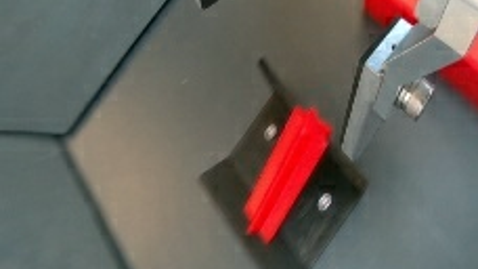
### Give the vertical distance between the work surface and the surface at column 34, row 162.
27 mm.

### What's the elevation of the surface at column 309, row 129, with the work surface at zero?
84 mm.

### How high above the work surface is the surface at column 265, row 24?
0 mm.

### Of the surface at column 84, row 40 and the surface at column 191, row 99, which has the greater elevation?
The surface at column 84, row 40.

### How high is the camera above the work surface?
336 mm.

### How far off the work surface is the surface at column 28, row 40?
63 mm.

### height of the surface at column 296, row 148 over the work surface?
80 mm.

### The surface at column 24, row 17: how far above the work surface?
74 mm.

